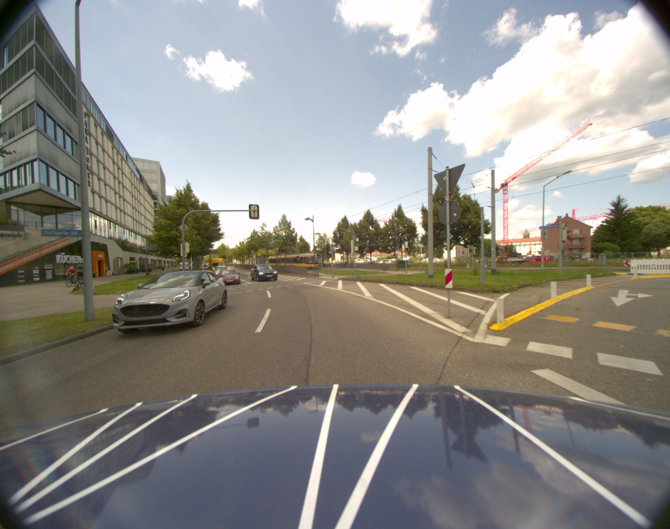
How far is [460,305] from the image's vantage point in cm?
773

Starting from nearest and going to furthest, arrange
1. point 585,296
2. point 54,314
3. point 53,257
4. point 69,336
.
point 69,336 < point 585,296 < point 54,314 < point 53,257

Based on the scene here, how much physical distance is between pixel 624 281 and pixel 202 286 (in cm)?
2087

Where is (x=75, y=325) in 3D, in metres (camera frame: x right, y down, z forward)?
(-8.11, 1.82, 7.31)

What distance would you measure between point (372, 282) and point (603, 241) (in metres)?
96.3

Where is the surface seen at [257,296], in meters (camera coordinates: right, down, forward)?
(-4.30, 1.59, 12.87)

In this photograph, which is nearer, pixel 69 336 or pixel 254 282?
pixel 69 336

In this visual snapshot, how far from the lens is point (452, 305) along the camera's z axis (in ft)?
25.6

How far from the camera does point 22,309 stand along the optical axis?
1032 cm

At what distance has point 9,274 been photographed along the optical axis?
20634 mm

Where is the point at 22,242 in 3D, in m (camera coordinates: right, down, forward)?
(-32.68, -2.56, 24.50)

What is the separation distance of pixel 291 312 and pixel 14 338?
7148 mm

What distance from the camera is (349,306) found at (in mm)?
8596

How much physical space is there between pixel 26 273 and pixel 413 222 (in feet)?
165

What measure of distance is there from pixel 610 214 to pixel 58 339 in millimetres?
108488

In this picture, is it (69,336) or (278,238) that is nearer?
(69,336)

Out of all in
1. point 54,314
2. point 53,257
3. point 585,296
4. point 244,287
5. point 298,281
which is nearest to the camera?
point 585,296

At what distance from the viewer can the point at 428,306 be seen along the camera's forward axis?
791 cm

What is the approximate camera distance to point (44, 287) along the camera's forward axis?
813 inches

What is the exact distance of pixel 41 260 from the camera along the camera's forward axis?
2443 cm

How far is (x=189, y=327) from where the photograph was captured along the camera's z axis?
585 cm

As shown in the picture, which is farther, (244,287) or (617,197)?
(617,197)

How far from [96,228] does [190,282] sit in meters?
45.0
